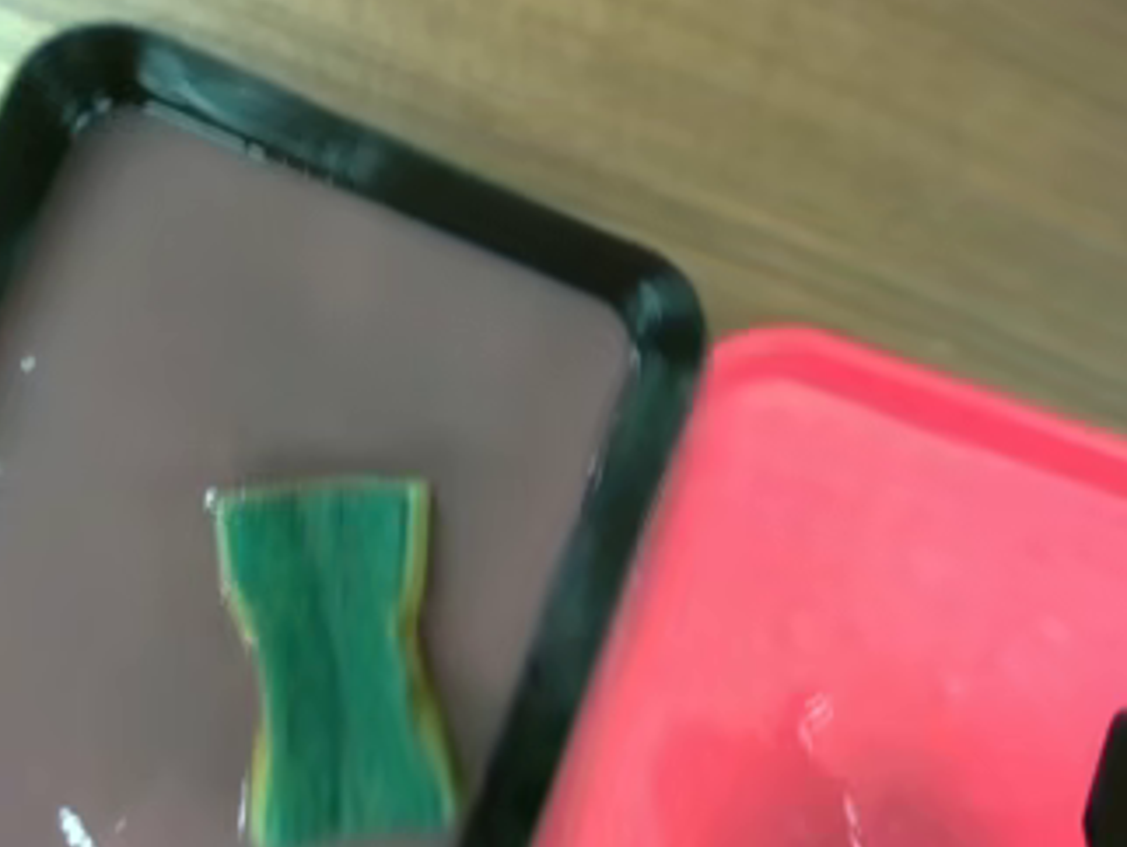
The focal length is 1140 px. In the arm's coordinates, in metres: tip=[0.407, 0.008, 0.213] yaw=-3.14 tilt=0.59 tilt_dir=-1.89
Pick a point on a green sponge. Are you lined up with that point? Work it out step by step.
Green sponge: pixel (337, 659)
Going straight down, the gripper lands at: (364, 585)
Error right in the picture ≈ -0.006 m
Error up in the picture ≈ -0.018 m
Picture right, in the arm's axes = (cos(yaw), sin(yaw)) = (cos(-3.14), sin(-3.14)) = (-1.000, -0.002)
Picture up, in the arm's axes = (-sin(yaw), cos(yaw)) = (0.002, -1.000)
Move = error right × picture right + error up × picture up = -0.006 × (-1.000, -0.002) + (-0.018) × (0.002, -1.000) = (0.006, 0.018) m
New position = tip + move = (0.407, 0.008) + (0.006, 0.018) = (0.413, 0.026) m
Distance to move = √(0.006² + 0.018²) = 0.019 m
Lined up (within 0.02 m)? 0.019 < 0.02, so yes
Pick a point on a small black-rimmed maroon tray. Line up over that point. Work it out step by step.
Small black-rimmed maroon tray: pixel (106, 299)
Going straight down, the gripper lands at: (364, 585)
Error right in the picture ≈ -0.069 m
Error up in the picture ≈ 0.074 m
Picture right, in the arm's axes = (cos(yaw), sin(yaw)) = (cos(-3.14), sin(-3.14)) = (-1.000, -0.002)
Picture up, in the arm's axes = (-sin(yaw), cos(yaw)) = (0.002, -1.000)
Move = error right × picture right + error up × picture up = -0.069 × (-1.000, -0.002) + 0.074 × (0.002, -1.000) = (0.069, -0.074) m
New position = tip + move = (0.407, 0.008) + (0.069, -0.074) = (0.476, -0.066) m
Distance to move = √(0.069² + (-0.074)²) = 0.101 m
Lined up before the move (within 0.02 m)? 0.101 ≥ 0.02, so no
